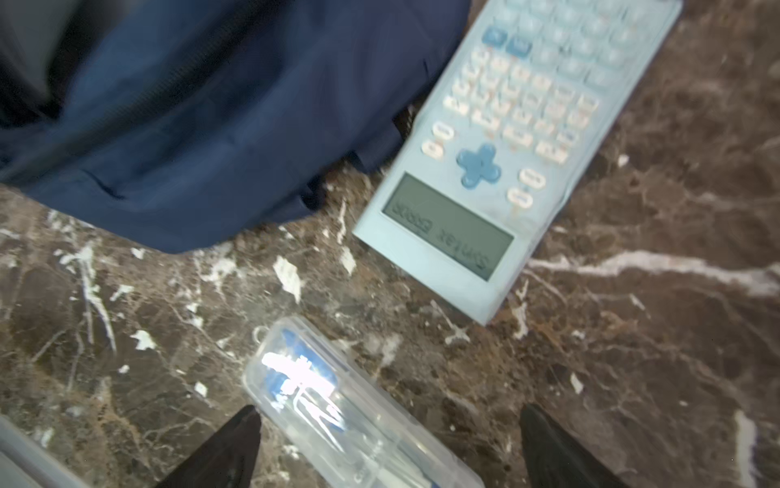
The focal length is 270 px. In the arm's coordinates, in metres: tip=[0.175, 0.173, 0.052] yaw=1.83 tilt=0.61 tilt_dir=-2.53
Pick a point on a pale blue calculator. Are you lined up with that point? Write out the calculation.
Pale blue calculator: at (540, 78)
Spot straight below the gripper: (406, 358)
Error right in the image: about 0.068 m
Error up in the image: about 0.126 m
Image right, in the arm's axes = (cos(yaw), sin(yaw)) = (cos(1.83), sin(1.83)) = (-0.256, 0.967)
Image up, in the arm's axes = (-sin(yaw), cos(yaw)) = (-0.967, -0.256)
Move = error right * image right + error up * image up = 0.068 * (-0.256, 0.967) + 0.126 * (-0.967, -0.256) = (-0.139, 0.034) m
New position = tip + move = (0.175, 0.173) + (-0.139, 0.034) = (0.036, 0.207) m
Distance to move = sqrt((-0.139)^2 + 0.034^2) = 0.143 m
Lined up (within 0.02 m)? 0.143 >= 0.02, so no
